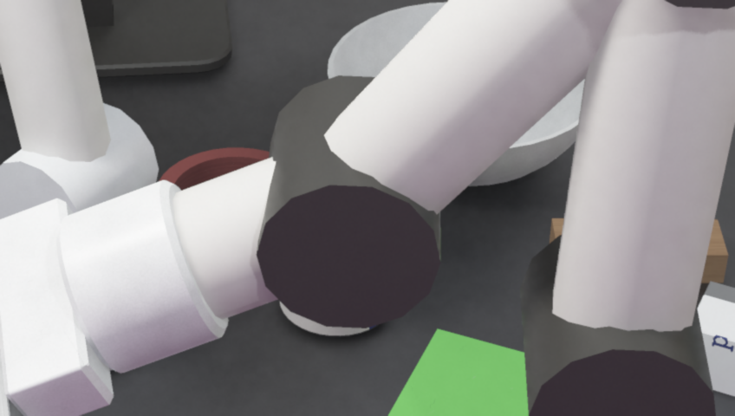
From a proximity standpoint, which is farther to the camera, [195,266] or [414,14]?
[414,14]

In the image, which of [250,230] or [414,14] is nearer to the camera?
[250,230]

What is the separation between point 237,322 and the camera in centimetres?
101.1

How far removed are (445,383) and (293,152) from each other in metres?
0.280

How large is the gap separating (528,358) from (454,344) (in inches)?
10.75

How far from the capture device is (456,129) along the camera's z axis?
2.195ft

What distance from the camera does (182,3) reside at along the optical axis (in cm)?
128.3

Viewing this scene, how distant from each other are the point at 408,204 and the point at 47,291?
0.536 feet

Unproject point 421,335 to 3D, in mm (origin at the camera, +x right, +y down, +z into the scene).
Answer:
(31, 73, 1005)

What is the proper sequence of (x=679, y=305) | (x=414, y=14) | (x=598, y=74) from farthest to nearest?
(x=414, y=14), (x=679, y=305), (x=598, y=74)

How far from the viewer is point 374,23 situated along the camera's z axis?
117.3cm

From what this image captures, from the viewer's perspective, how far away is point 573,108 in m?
1.147

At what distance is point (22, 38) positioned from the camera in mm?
868

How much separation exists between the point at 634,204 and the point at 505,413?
1.041ft

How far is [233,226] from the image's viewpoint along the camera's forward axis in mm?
722

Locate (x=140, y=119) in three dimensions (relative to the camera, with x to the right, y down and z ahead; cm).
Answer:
(-15.2, -6.0, 117.8)

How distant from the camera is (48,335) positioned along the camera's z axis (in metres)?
0.730

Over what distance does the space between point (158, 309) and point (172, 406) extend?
242mm

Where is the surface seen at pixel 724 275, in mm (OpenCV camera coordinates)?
(213, 40, 1047)

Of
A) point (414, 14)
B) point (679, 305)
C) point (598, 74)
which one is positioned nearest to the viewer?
point (598, 74)

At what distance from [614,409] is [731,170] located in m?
0.482

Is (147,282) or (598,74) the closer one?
(598,74)

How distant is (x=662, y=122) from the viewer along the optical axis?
630mm
